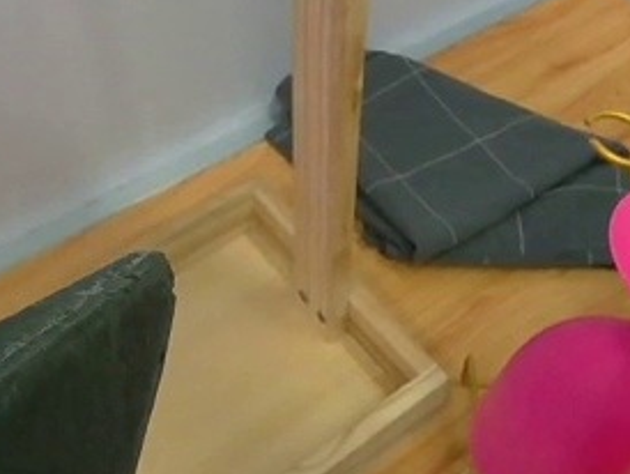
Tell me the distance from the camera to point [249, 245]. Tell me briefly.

75.4 centimetres or so.

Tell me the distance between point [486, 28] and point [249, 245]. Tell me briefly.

About 37.7 centimetres, straight-line.

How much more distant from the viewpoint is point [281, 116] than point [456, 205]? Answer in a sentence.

My estimate is 12.0 centimetres.

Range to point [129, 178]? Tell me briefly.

About 81.8 centimetres.

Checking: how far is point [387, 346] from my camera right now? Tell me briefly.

65.5 centimetres, roughly.

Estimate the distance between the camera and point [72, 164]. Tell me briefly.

Roughly 77.6 centimetres.

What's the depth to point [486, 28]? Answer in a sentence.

That's 93.9 centimetres.

